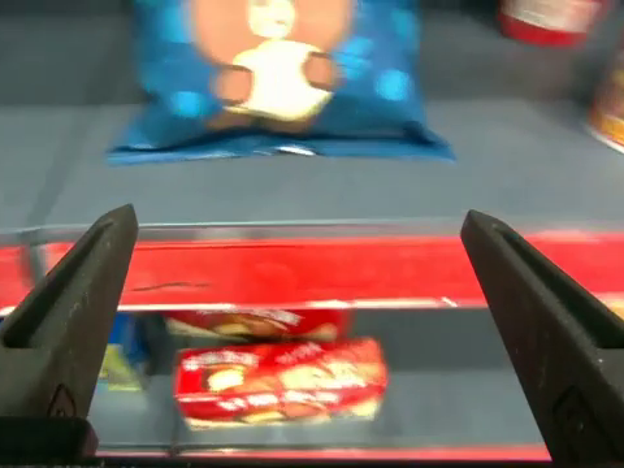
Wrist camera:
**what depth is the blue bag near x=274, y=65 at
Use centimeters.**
22.5 cm.

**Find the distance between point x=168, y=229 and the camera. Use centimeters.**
22.5 cm.

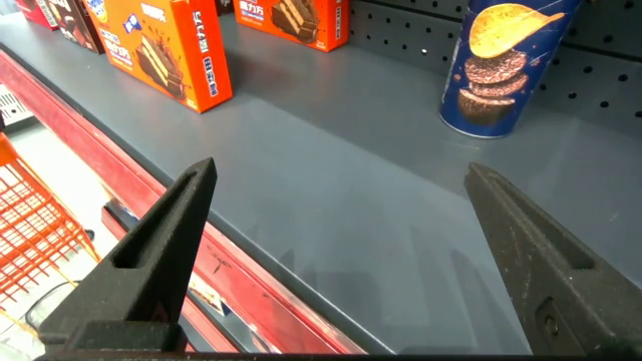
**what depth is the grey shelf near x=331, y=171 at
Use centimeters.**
27.4 cm.

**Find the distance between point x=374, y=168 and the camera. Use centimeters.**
27.8 cm.

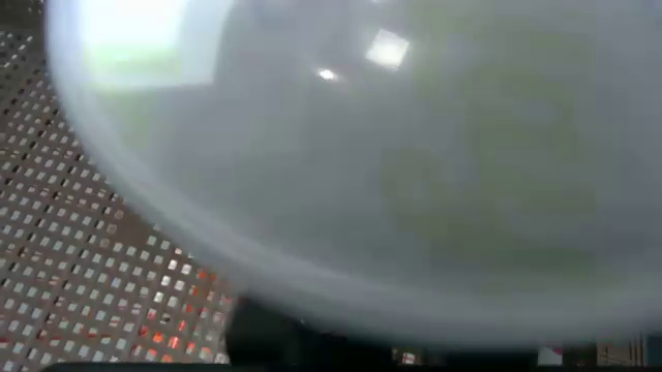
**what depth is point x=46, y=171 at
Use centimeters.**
26.7 cm.

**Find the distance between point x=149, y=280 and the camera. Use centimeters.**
23.5 cm.

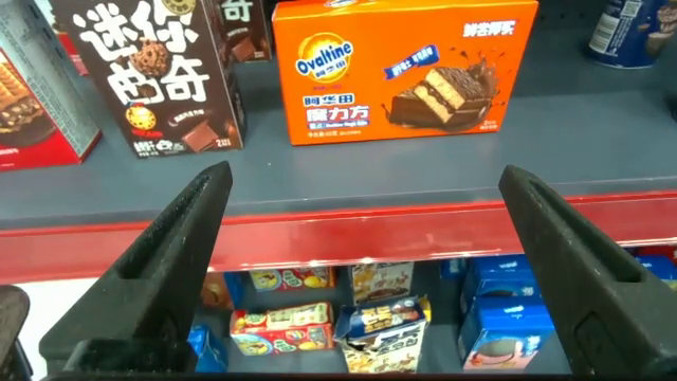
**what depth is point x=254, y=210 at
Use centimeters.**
24.2 cm.

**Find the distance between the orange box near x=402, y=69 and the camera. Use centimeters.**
24.9 cm.

